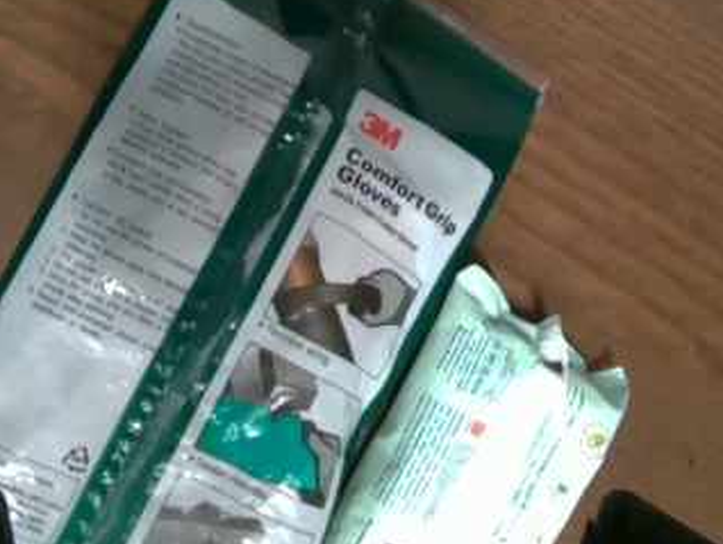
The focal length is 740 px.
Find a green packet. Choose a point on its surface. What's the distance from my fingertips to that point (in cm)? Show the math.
Where the fingertips would meet: at (286, 531), depth ≈ 9.5 cm
Green packet: at (201, 333), depth ≈ 23.9 cm
Ahead = object depth − fingertip depth = 23.9 − 9.5 = 14.4 cm
Right of the fingertips ≈ -2.9 cm
Down from the fingertips ≈ -1.3 cm
Distance = √(ahead² + right² + down²) = √(14.4² + (-2.9)² + (-1.3)²) = 14.7 cm
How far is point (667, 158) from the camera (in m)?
0.301
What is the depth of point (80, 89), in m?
0.244
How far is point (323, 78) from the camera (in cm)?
25.2
